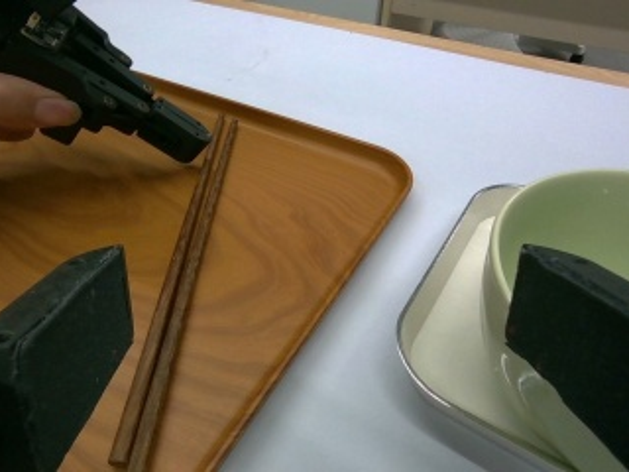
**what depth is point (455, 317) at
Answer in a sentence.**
Looking through the camera, point (455, 317) is about 20.3 cm away.

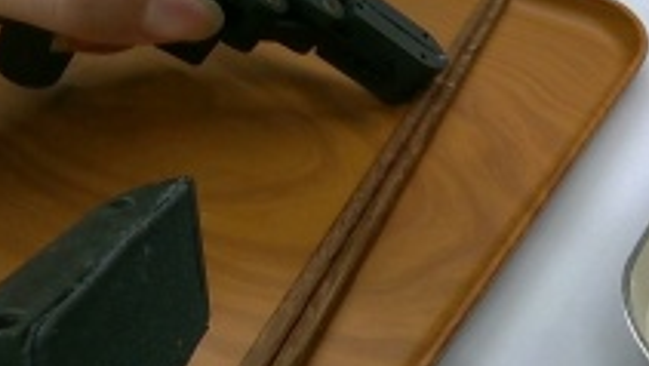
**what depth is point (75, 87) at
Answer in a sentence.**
Looking through the camera, point (75, 87) is about 27.4 cm away.

